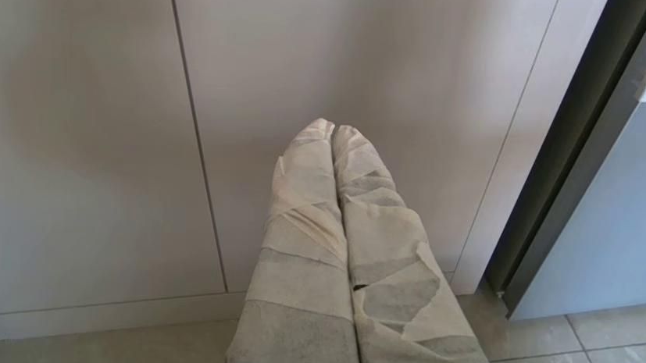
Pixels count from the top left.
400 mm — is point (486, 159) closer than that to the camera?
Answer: no
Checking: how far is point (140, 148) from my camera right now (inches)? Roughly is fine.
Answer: I'd say 28 in.
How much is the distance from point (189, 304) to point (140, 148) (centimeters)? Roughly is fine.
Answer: Somewhere around 42 cm.
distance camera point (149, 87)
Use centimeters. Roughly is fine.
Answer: That's 64 cm.
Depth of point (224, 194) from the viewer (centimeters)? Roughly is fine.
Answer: The camera is 80 cm from point (224, 194).
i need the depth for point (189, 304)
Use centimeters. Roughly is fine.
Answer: Approximately 101 cm.
